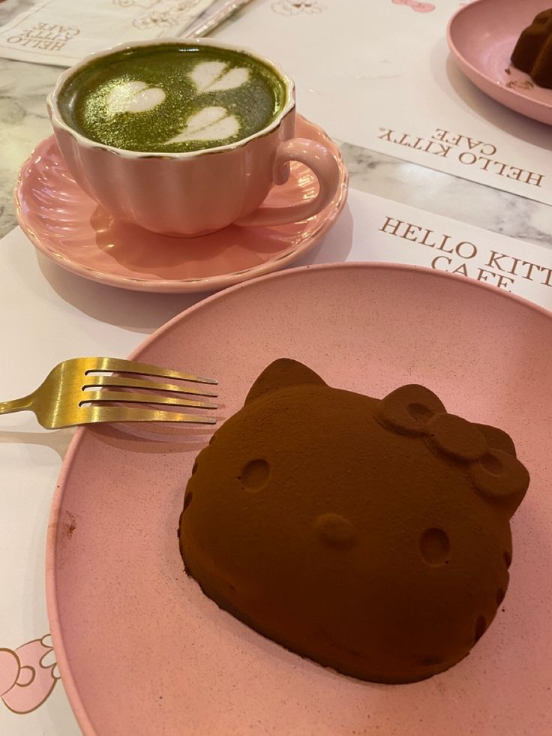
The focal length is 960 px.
The longest visible dimension of the pink teacup is 12 cm.
Taking the pink plate @ (163,253) and the cake bow detail at their real sizes, the bigger is the pink plate.
The hello kitty shaped cake @ (355,524) has a width of 11 cm.
Seen from the camera, the cake bow detail lies at a depth of 32 cm.
